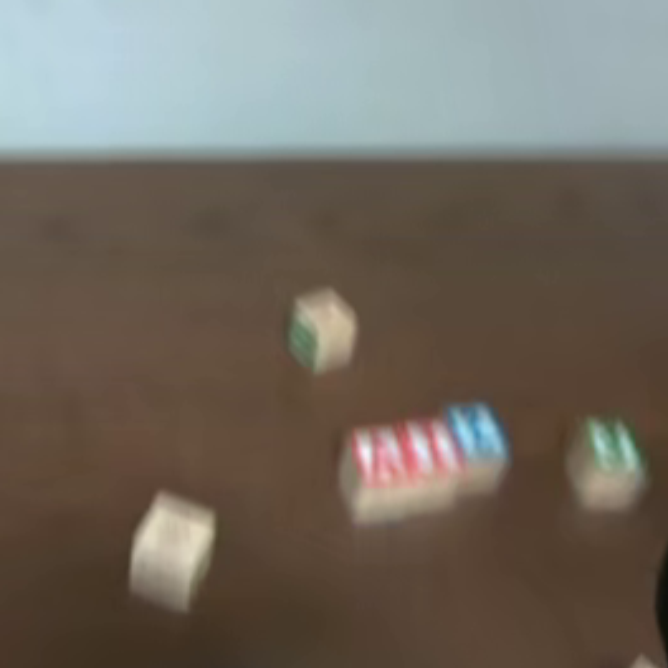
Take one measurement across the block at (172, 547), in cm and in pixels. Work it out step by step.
Physical span ≈ 5.0 cm
Edge pixels: (151, 601), (190, 503)
Span in pixels = √((190 - 151)² + (601 - 503)²) = 105 px
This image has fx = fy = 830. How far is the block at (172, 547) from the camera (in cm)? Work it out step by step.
Depth = focal length · physical span / span in pixels = 830 · 5.0 / 105 = 39.5 cm
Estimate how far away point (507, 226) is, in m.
0.686
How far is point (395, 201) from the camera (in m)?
0.691
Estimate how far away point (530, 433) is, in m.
0.502
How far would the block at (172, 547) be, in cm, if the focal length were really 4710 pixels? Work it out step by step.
Depth = focal length · physical span / span in pixels = 4710 · 5.0 / 105 = 224.3 cm
